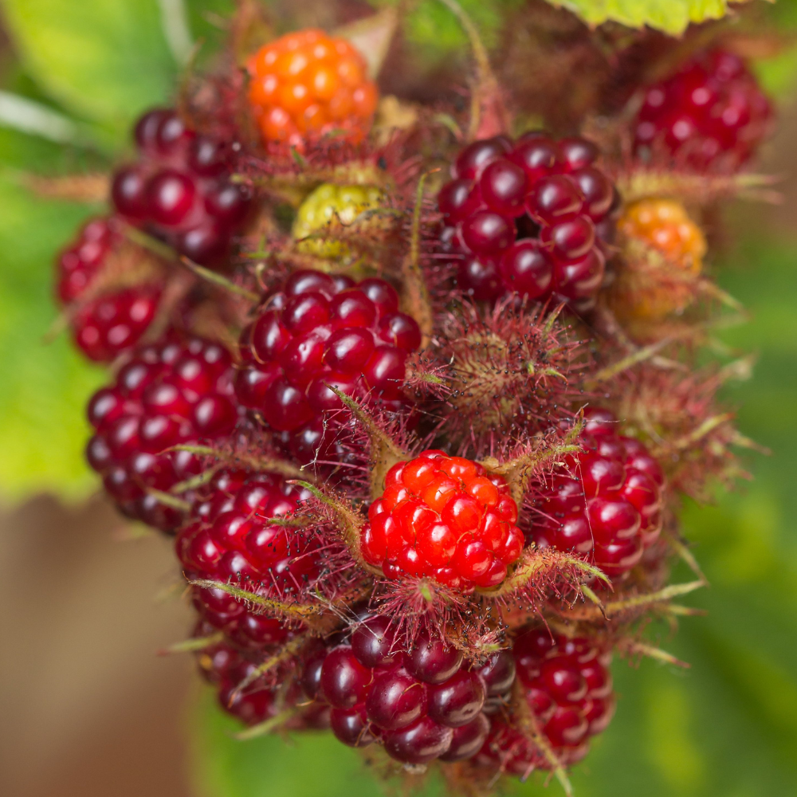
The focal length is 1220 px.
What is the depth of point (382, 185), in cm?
8.8
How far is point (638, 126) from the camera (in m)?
0.104
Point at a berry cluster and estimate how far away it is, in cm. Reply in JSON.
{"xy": [403, 411], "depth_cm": 8.0}
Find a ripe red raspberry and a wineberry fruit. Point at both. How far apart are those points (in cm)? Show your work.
Ripe red raspberry: pixel (323, 354), depth ≈ 7.8 cm
Wineberry fruit: pixel (528, 219), depth ≈ 8.4 cm
Difference across the image ≈ 1.7 cm
Depth difference = 8.4 − 7.8 = 0.6 cm
Total distance = √(difference across the image² + depth difference²) = √(1.7² + 0.6²) = 1.8 cm
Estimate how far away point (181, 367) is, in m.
0.090
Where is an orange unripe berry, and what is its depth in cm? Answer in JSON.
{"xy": [311, 88], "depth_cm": 9.3}
